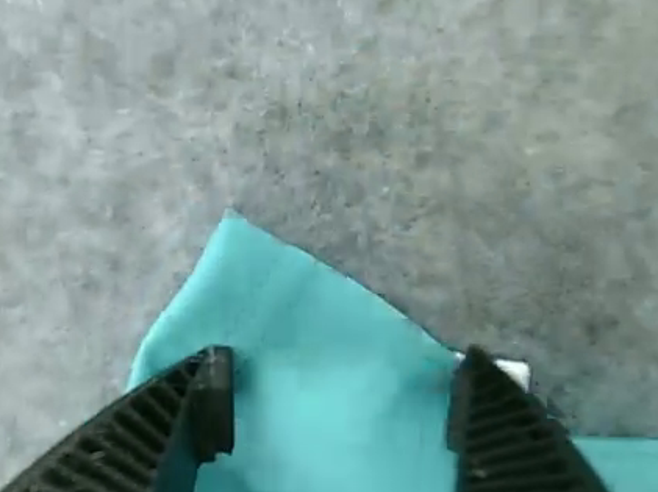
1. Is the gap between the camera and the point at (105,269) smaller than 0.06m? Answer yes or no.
No
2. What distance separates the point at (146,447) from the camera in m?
0.099m
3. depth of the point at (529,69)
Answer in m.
0.122m
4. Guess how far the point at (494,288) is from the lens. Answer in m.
0.133m
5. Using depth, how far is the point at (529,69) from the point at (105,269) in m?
0.080m
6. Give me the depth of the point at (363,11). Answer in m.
0.116m
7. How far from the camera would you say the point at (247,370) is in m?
0.128m
